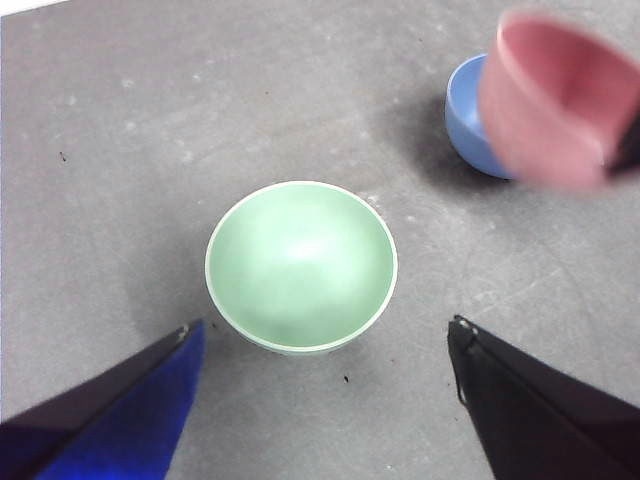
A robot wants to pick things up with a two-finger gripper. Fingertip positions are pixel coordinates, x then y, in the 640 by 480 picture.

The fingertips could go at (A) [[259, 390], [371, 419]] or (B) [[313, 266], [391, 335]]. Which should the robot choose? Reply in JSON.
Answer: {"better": "B", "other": "misses"}

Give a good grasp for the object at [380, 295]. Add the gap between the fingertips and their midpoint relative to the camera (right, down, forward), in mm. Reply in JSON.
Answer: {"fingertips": [[299, 292], [396, 322]], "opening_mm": 82, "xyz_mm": [16, 55, 370]}

